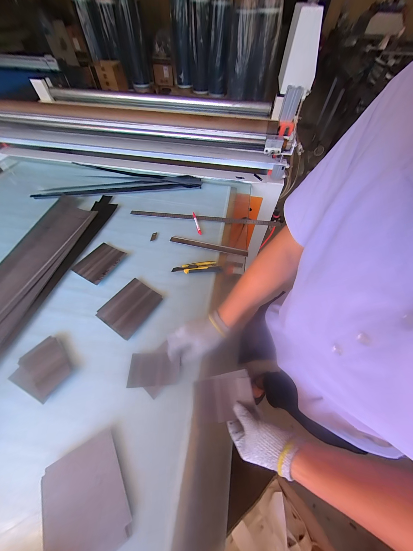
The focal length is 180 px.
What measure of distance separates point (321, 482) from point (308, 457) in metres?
0.03

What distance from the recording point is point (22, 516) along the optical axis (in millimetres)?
323

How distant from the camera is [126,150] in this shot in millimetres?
953

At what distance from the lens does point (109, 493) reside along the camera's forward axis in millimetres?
340

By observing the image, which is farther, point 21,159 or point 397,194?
point 21,159

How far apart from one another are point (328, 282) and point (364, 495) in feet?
0.95

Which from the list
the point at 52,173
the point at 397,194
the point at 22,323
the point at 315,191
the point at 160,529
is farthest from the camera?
the point at 52,173

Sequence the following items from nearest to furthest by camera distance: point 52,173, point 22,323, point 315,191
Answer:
point 315,191, point 22,323, point 52,173

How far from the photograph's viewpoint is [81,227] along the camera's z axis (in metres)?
0.72

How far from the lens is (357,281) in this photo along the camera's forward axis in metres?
0.19

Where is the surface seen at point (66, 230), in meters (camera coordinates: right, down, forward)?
(-0.552, -0.177, 0.728)

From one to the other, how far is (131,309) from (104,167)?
0.92 meters

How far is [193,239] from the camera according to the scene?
0.70m

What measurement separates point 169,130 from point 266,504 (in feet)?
4.96

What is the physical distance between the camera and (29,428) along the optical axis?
1.290 ft

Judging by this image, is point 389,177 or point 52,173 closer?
point 389,177

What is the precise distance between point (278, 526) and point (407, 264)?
3.106ft

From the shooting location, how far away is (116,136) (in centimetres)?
91.2

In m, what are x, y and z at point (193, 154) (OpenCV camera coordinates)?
(-0.065, -0.592, 0.903)

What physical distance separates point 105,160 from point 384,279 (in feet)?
4.36

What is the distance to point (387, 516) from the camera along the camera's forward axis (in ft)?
0.74

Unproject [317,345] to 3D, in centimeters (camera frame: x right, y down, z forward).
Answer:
(15.4, 9.7, 25.7)

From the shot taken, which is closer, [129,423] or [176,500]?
[176,500]
